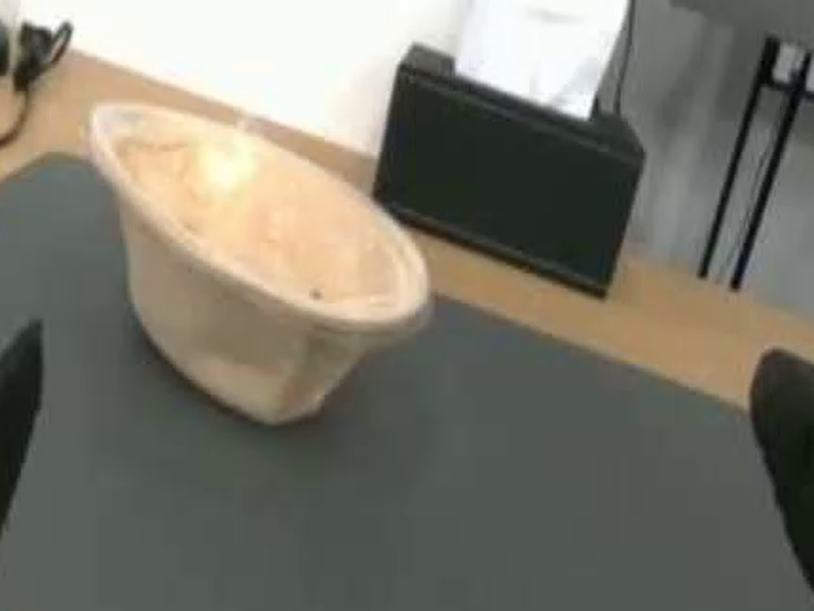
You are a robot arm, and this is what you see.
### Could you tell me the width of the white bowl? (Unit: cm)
17.5 centimetres

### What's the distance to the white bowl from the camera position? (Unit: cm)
38.1 centimetres

